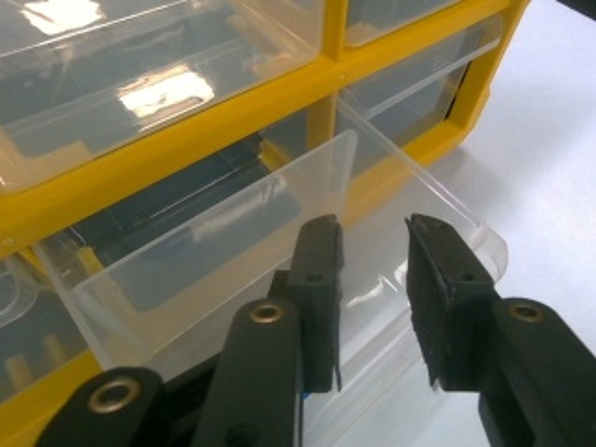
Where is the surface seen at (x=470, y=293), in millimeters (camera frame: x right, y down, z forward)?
(33, 13, 74)

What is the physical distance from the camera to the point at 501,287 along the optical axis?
232 mm

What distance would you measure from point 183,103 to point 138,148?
0.066 feet

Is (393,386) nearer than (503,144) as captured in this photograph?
Yes

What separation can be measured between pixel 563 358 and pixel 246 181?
0.214m

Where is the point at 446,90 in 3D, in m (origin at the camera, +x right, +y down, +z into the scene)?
(0.092, -0.083, 0.244)

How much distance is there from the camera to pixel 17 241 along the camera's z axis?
118mm

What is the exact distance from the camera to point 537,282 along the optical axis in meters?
0.235

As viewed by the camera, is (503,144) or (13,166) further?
(503,144)

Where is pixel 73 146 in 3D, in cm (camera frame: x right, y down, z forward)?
(-6.3, -2.2, 12.0)

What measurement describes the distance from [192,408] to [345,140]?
0.123 metres

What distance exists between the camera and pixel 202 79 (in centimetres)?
13.4

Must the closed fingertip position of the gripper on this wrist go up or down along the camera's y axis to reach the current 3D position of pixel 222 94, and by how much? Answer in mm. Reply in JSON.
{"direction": "up", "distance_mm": 51}

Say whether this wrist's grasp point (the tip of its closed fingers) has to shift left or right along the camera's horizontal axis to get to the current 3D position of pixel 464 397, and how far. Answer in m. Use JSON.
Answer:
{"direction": "right", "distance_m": 0.065}

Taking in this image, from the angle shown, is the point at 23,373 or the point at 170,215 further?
the point at 170,215

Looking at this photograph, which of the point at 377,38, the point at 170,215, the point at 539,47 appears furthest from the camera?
the point at 539,47

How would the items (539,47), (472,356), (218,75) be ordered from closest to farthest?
1. (472,356)
2. (218,75)
3. (539,47)

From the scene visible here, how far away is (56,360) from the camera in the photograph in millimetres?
181

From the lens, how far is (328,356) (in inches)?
3.08

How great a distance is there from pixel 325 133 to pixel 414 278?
10.4 cm

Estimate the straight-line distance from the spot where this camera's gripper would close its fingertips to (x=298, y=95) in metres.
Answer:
0.070

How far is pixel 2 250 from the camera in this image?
117 millimetres

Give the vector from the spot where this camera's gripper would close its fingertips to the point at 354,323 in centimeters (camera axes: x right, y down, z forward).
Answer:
(1.1, 4.7, 10.7)

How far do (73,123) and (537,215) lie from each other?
270 mm

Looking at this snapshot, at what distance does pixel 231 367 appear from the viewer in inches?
2.42

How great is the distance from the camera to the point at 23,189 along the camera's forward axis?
0.383ft

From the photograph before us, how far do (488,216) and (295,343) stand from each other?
9.29 inches
